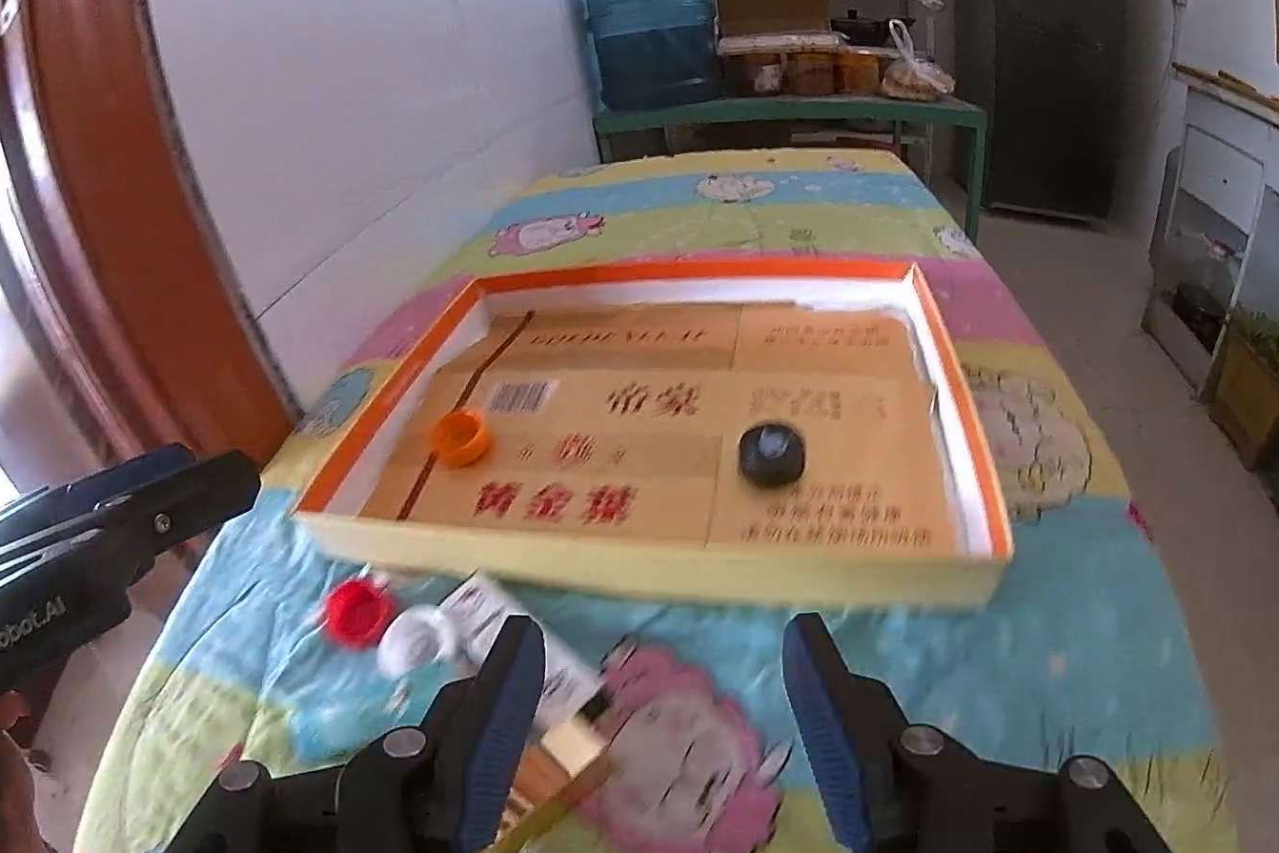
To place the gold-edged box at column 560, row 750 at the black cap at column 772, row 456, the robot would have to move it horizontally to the right in the image.
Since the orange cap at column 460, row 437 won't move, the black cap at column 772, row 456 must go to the left in the image to meet it.
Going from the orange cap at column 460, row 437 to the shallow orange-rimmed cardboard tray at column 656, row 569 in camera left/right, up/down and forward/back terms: 10.3 centimeters right, 5.2 centimeters down and 8.9 centimeters back.
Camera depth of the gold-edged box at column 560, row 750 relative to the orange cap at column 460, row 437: closer.
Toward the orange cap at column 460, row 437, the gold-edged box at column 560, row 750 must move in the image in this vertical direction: up.
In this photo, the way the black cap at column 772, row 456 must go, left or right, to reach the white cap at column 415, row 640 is left.
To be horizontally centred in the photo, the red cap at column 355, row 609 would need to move right.
